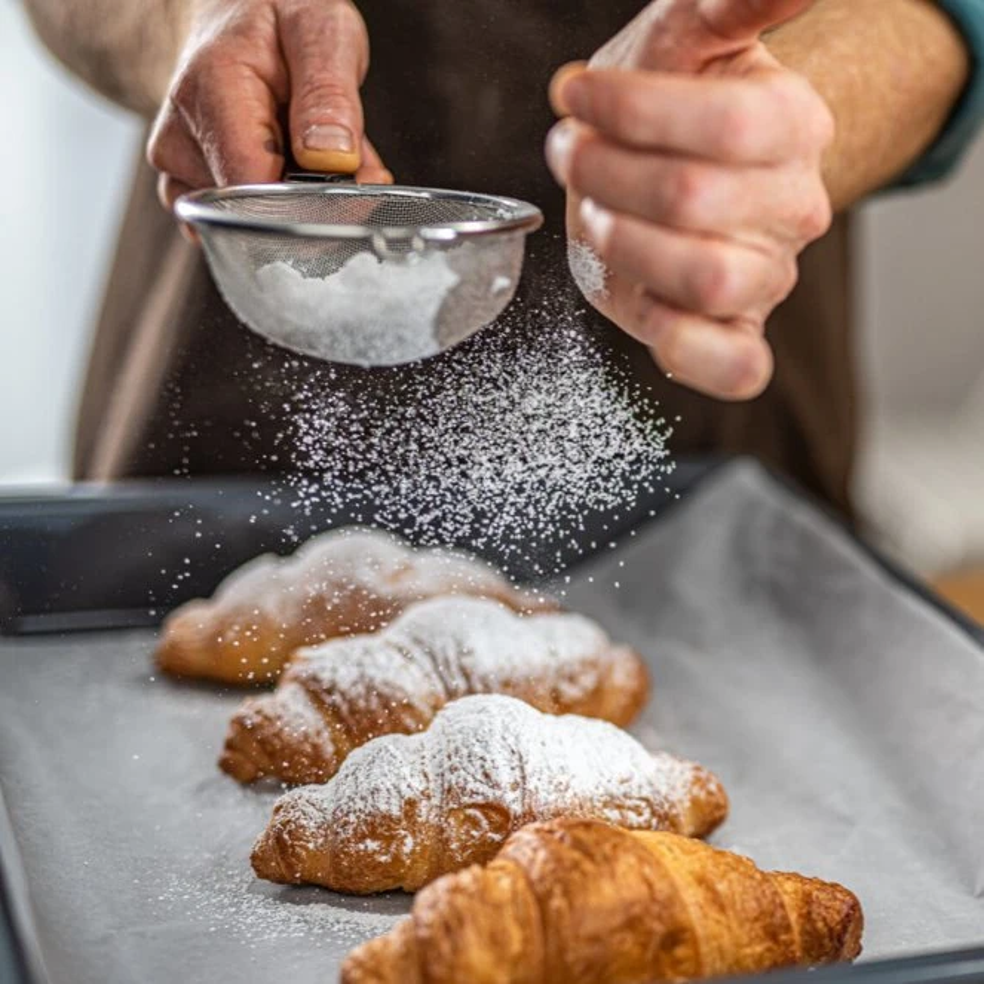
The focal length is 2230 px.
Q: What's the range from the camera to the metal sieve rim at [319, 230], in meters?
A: About 0.560 m
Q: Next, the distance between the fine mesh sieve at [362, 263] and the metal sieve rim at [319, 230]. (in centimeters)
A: About 2.0 cm
